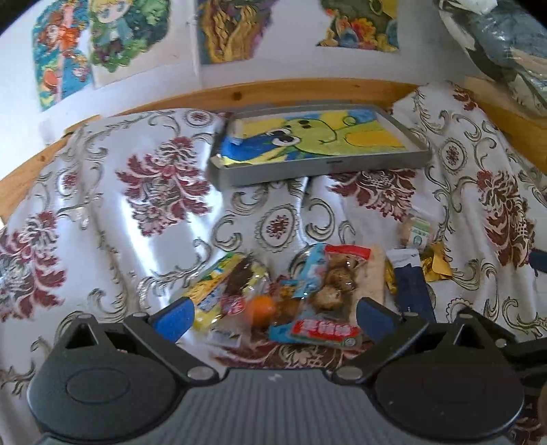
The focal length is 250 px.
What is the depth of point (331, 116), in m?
0.537
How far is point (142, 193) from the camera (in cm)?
33.9
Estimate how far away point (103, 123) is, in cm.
37.5
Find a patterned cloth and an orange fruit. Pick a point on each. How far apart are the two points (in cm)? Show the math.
Patterned cloth: pixel (118, 224), depth ≈ 28.8 cm
Orange fruit: pixel (261, 309), depth ≈ 25.8 cm
Offset across the image ≈ 21.3 cm
Depth offset = 28.8 − 25.8 = 3.0 cm
Straight-line distance = √(offset across the image² + depth offset²) = √(21.3² + 3.0²) = 21.5 cm
